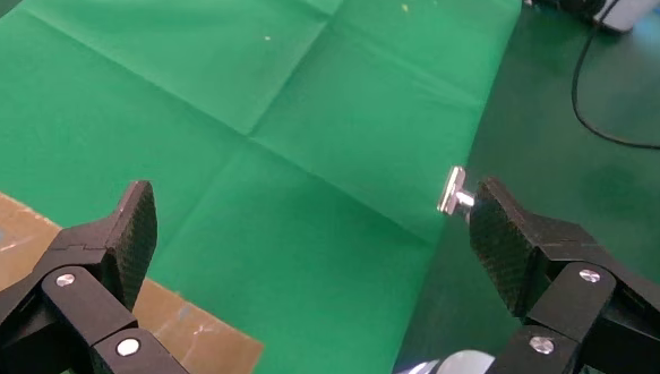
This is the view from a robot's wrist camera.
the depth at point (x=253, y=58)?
About 65.5 centimetres
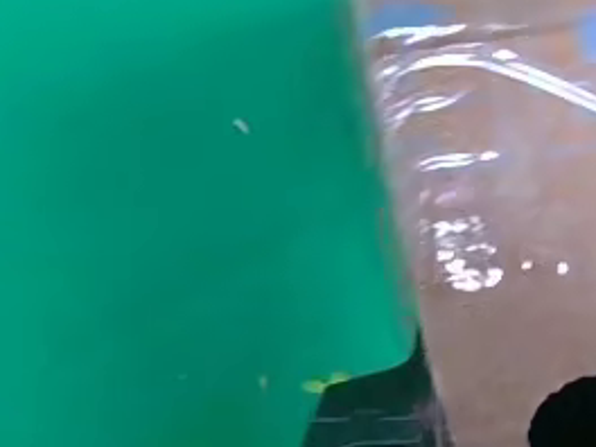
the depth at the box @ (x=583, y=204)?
About 13.5 centimetres
